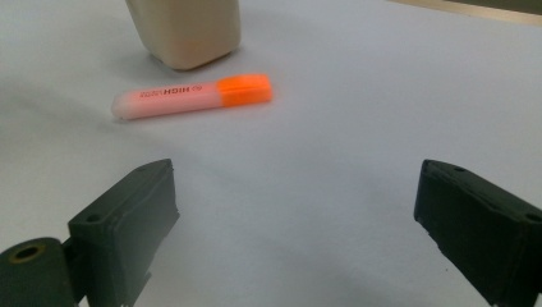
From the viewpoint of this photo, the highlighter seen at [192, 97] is 208 mm away.
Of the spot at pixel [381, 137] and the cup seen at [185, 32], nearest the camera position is the spot at pixel [381, 137].
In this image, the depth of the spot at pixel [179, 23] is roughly 218 mm.
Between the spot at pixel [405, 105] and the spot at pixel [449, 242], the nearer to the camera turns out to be the spot at pixel [449, 242].
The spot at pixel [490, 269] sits 67 mm from the camera.
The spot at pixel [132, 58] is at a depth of 277 mm.
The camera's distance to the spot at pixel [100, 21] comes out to 341 mm.
